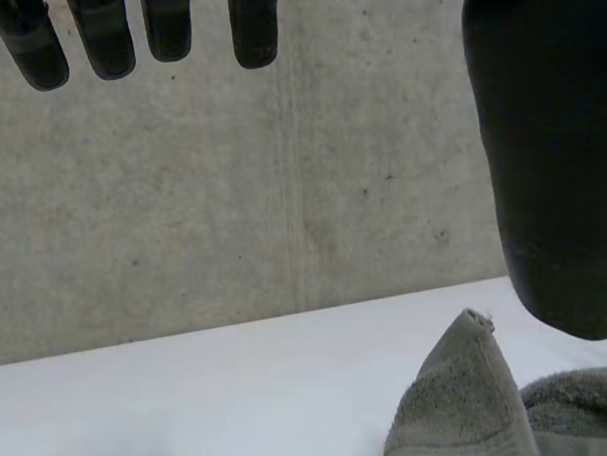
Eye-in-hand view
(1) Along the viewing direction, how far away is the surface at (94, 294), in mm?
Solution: approximately 625 millimeters
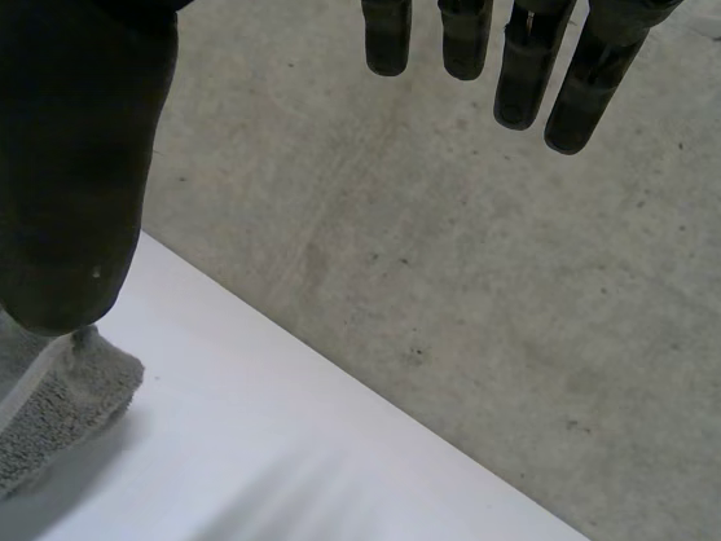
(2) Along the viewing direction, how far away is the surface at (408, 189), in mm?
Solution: approximately 654 millimeters
